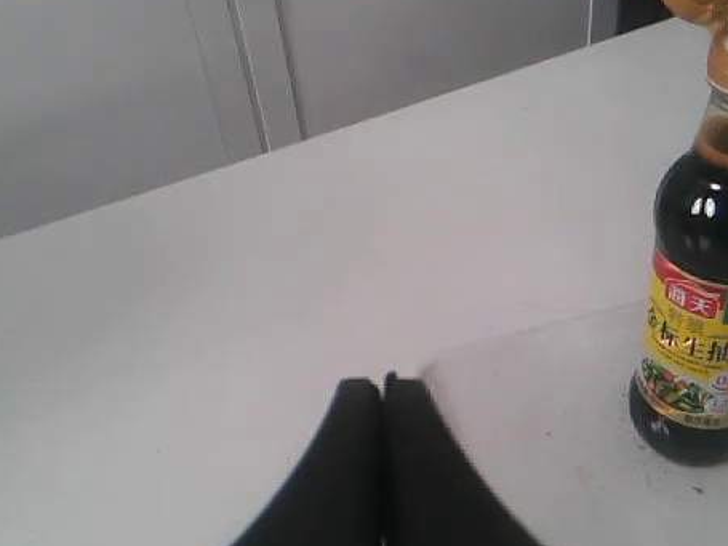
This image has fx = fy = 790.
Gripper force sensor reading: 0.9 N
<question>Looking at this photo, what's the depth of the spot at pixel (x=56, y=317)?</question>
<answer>about 59.6 centimeters</answer>
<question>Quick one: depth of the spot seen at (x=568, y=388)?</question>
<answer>about 48.0 centimeters</answer>
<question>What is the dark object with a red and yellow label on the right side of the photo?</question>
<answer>It is a bottle of dark sauce, which looks like soy sauce.</answer>
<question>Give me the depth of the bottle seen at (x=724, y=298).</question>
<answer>about 35.5 centimeters</answer>
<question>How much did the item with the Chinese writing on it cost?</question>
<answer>The photo can't tell me that.</answer>
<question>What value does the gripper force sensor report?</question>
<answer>0.9 N</answer>
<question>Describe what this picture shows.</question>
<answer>A bottle of dark liquid with a colourful label stands at the right on a pale surface, with a dark gripper at the bottom and grey panels behind.</answer>
